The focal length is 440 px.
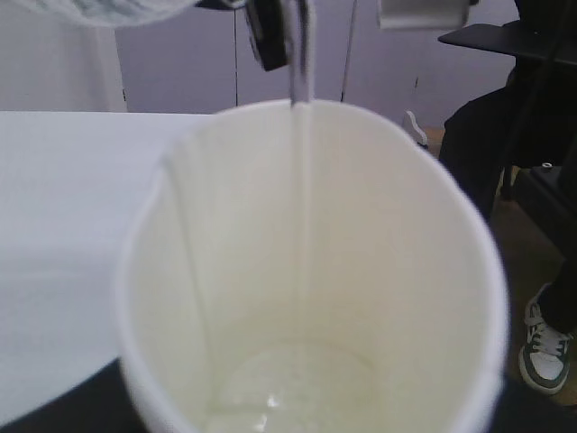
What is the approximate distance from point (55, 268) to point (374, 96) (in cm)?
170.5

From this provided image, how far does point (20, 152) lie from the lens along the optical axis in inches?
14.91

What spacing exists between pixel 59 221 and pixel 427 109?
1861 mm

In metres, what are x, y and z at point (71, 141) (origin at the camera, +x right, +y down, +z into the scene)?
(-0.194, -0.054, 0.401)

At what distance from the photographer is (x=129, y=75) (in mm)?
1415

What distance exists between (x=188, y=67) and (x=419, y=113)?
1.033 metres

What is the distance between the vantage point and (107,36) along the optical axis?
129.2 centimetres

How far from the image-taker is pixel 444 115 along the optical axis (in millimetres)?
1990

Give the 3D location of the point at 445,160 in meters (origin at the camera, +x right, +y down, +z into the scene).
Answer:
(0.335, -0.089, 0.947)

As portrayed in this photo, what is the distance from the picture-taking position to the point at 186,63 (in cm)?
143.4

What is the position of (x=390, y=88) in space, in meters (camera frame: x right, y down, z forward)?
(0.420, -0.464, 1.828)

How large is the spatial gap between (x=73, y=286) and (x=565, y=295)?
3.461ft

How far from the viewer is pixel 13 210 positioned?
312mm

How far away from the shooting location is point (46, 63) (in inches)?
38.32

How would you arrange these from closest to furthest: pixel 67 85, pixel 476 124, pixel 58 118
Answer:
pixel 58 118, pixel 476 124, pixel 67 85

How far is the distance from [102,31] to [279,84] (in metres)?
0.588

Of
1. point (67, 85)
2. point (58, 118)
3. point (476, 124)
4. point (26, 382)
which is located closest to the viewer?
point (26, 382)

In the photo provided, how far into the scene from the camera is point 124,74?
1410mm

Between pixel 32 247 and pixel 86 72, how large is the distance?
1.038 m

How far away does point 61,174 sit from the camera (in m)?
0.354

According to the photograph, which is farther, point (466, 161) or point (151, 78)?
point (151, 78)

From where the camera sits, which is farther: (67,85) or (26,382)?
(67,85)

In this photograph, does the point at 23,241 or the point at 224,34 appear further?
the point at 224,34
